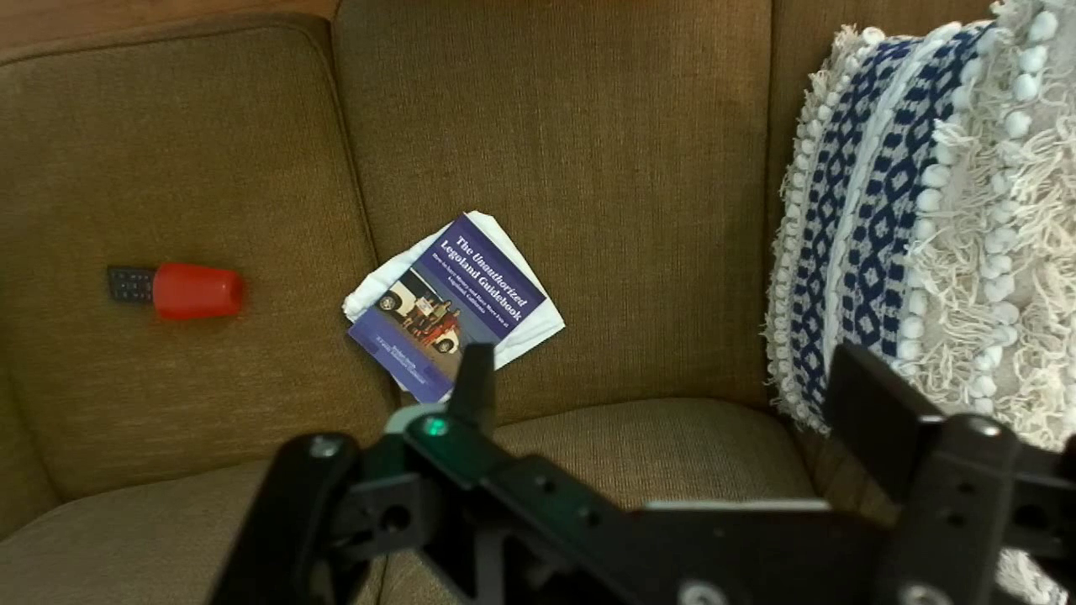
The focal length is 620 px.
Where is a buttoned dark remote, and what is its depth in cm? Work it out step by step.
Pixel: (129, 285)
Edge pixels: (106, 283), (153, 287)
Size in pixels = √((153 − 106)² + (287 − 283)²) = 47 px
True size ≈ 6.4 cm
Distance = focal length × true size / size in pixels = 620 × 6.4 / 47 = 84.4 cm
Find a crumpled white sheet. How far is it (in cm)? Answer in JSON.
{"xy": [534, 328], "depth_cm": 82.1}
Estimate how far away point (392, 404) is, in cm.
87.5
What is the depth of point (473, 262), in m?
0.800
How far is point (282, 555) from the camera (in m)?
0.084
